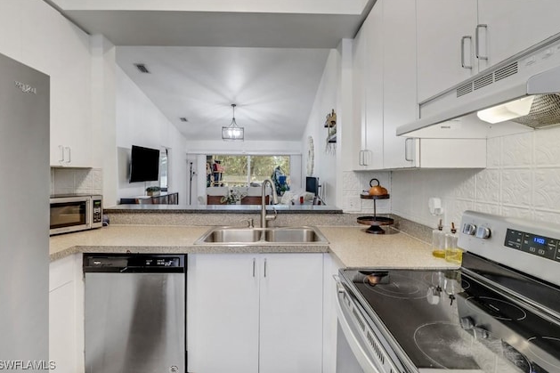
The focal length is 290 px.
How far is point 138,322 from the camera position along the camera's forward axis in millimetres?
1610

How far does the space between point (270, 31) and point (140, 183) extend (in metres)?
3.66

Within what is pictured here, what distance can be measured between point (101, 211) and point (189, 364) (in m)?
1.20

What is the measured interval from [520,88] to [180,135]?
7.76 meters

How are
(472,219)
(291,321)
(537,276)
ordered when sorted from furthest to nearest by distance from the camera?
(291,321)
(472,219)
(537,276)

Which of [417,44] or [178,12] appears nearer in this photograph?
[417,44]

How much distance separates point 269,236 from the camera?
213 centimetres

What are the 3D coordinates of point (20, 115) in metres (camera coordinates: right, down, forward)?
(-0.80, -0.22, 0.89)

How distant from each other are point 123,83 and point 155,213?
2.96 m

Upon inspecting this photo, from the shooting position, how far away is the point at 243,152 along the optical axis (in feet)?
27.9

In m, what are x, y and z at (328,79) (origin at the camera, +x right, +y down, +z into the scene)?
(0.65, -1.43, 3.91)

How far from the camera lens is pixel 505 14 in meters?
0.78

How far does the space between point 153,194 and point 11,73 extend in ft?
14.3

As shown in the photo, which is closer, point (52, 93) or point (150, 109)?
point (52, 93)

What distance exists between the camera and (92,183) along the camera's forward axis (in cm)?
222

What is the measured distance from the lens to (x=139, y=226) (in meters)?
2.19

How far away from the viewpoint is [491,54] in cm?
83

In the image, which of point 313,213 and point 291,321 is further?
point 313,213

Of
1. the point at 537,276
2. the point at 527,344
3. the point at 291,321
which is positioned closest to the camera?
the point at 527,344

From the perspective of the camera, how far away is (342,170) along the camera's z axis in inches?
88.2

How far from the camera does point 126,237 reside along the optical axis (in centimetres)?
181

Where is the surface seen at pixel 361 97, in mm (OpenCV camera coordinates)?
(551, -600, 1973)

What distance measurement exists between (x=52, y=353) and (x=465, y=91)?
2.15m
